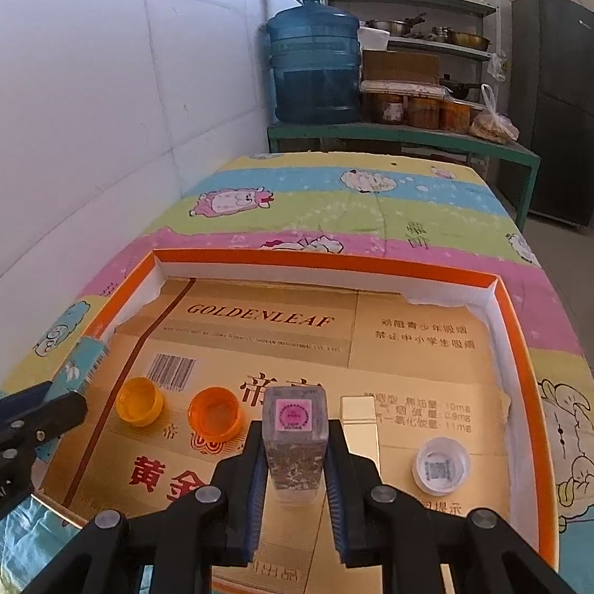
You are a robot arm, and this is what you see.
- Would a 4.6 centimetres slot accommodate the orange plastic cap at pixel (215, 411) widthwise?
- yes
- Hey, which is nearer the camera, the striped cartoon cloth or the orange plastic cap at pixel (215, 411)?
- the orange plastic cap
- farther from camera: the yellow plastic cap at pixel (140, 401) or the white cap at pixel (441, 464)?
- the yellow plastic cap
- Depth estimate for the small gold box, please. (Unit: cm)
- 16.2 centimetres
